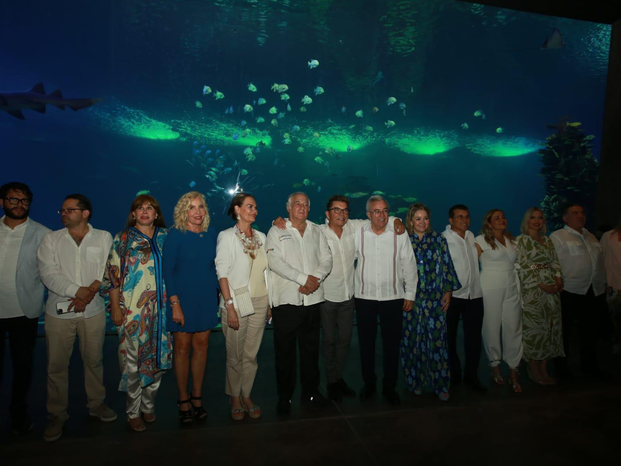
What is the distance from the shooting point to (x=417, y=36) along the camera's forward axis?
12.0 meters

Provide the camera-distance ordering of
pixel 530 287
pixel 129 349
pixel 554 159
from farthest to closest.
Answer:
pixel 554 159 > pixel 530 287 > pixel 129 349

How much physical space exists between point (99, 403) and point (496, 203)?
29.9m

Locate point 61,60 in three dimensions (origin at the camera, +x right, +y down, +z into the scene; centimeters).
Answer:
(-710, -492, 968)

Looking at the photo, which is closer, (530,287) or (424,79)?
(530,287)

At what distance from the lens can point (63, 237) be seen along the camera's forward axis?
2.44 meters

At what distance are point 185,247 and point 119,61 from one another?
10.6 m

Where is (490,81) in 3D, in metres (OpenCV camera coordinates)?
(8.06, -6.82, 16.14)

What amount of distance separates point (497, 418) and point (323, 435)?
1374 mm

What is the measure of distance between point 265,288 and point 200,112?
1215 cm

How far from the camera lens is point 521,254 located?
3.44m

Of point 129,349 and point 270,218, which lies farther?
point 270,218

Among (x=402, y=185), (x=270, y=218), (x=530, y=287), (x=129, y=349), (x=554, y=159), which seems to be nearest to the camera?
(x=129, y=349)

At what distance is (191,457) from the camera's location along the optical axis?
2.13m

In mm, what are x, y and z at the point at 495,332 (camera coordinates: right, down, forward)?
(1709, 927, 3337)

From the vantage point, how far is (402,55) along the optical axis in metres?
12.5

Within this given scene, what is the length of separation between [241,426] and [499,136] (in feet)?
61.5

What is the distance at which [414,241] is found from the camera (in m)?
3.13

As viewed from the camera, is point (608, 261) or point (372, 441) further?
point (608, 261)

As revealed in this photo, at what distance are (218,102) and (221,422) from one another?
482 inches

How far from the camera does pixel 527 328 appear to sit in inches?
136

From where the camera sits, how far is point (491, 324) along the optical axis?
10.9ft

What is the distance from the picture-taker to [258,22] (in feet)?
34.6
